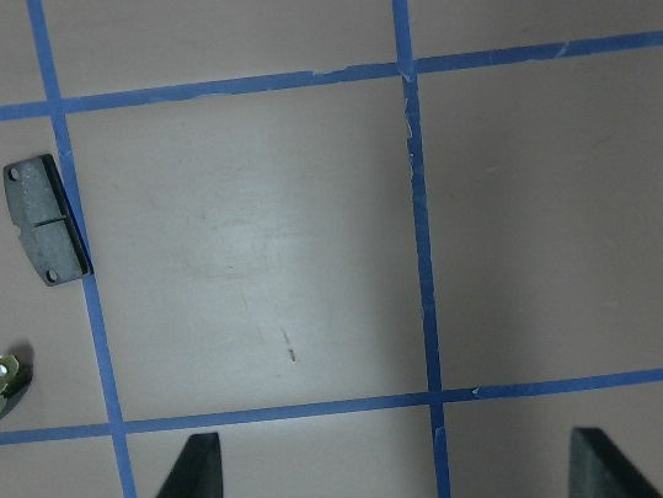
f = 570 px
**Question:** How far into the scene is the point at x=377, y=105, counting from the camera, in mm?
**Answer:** Approximately 387 mm.

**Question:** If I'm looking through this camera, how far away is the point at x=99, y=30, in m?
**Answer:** Looks like 0.383 m.

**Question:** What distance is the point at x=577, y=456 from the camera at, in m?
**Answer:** 0.140 m or so.

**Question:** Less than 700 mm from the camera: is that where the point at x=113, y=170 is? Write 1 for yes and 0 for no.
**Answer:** 1

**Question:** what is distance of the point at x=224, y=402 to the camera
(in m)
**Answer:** The camera is 0.435 m from the point at x=224, y=402.

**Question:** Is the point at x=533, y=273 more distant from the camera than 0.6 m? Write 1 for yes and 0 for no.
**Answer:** 0

